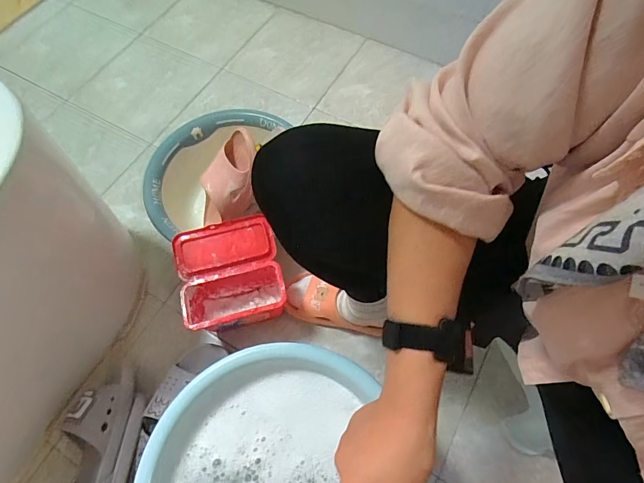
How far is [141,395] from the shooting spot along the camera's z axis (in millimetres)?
660

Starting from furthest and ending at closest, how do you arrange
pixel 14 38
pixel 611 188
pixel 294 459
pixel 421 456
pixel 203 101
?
pixel 14 38 > pixel 203 101 > pixel 294 459 > pixel 421 456 > pixel 611 188

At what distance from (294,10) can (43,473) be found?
153.4 cm

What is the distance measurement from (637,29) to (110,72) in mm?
1370

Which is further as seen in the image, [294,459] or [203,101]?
[203,101]

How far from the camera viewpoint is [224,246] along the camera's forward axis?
696mm

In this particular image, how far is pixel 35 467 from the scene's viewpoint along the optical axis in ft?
2.107

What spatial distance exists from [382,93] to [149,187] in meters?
0.679

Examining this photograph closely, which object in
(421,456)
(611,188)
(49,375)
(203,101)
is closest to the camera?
(611,188)

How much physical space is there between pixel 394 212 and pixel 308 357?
0.278 meters

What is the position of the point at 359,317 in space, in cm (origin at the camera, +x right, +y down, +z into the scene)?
(6.9, 13.8, 67.5)

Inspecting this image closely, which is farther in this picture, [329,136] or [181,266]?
[181,266]

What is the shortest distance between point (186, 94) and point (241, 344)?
0.885 metres

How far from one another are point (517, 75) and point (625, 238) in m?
0.119

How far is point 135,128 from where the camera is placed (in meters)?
1.054

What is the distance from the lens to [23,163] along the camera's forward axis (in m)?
0.521

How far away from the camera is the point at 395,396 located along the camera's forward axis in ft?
1.004

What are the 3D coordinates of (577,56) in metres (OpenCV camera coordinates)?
(0.133, -0.097, 0.194)

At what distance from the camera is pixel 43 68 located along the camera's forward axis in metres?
1.392

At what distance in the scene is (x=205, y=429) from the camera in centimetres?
51.0

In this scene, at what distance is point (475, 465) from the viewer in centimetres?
65.5

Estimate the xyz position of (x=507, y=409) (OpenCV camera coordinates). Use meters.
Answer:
(0.339, 0.307, 0.682)

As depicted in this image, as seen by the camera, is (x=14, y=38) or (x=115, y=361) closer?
(x=115, y=361)
